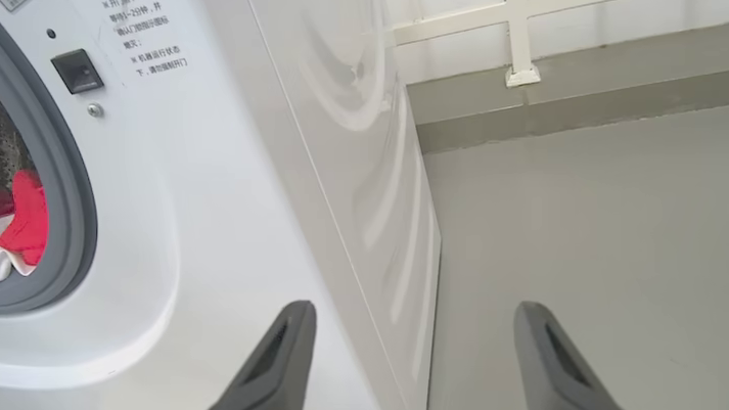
Between the surface at 648,138 and the surface at 277,219, the one that comes first in depth is the surface at 277,219.
The distance separating the surface at 45,150 and the surface at 664,193 is roughly 84 centimeters.
The surface at 471,306 appears at a camera distance of 71 centimeters.
The surface at 458,340 has a depth from the camera of 67 centimeters.
The estimated depth of the surface at 415,73 from the camera is 132 centimeters.
The camera depth at the surface at 45,150 is 33 centimeters.
The camera sees the surface at 664,193 at a depth of 81 centimeters.
